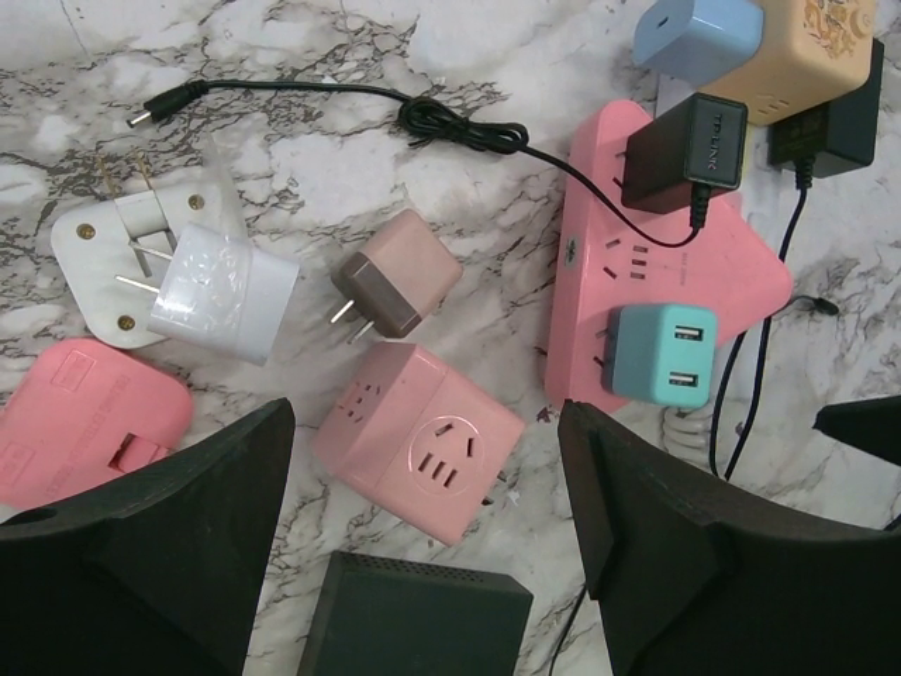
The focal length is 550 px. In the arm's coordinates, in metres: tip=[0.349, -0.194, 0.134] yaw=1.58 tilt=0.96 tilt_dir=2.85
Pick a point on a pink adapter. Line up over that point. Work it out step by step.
Pink adapter: at (414, 437)
Spot straight below the gripper: (365, 398)
Offset right in the picture ≈ 0.017 m
Offset up in the picture ≈ -0.014 m
Picture right, in the arm's axes = (cos(yaw), sin(yaw)) = (cos(1.58), sin(1.58)) = (-0.009, 1.000)
Picture up, in the arm's axes = (-sin(yaw), cos(yaw)) = (-1.000, -0.009)
Move = offset right × picture right + offset up × picture up = 0.017 × (-0.009, 1.000) + (-0.014) × (-1.000, -0.009) = (0.014, 0.017) m
Goal = tip + move = (0.349, -0.194) + (0.014, 0.017) = (0.363, -0.177) m
Distance to move = √(0.014² + 0.017²) = 0.022 m
Lined up before moving (within 0.02 m)? 0.022 ≥ 0.02, so no
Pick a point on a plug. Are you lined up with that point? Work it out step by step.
Plug: at (662, 345)
Spot straight below the gripper: (365, 398)
Offset right in the picture ≈ 0.104 m
Offset up in the picture ≈ 0.020 m
Picture right, in the arm's axes = (cos(yaw), sin(yaw)) = (cos(1.58), sin(1.58)) = (-0.009, 1.000)
Picture up, in the arm's axes = (-sin(yaw), cos(yaw)) = (-1.000, -0.009)
Move = offset right × picture right + offset up × picture up = 0.104 × (-0.009, 1.000) + 0.020 × (-1.000, -0.009) = (-0.021, 0.104) m
Goal = tip + move = (0.349, -0.194) + (-0.021, 0.104) = (0.328, -0.090) m
Distance to move = √((-0.021)² + 0.104²) = 0.106 m
Lined up (within 0.02 m)? 0.106 ≥ 0.02, so no
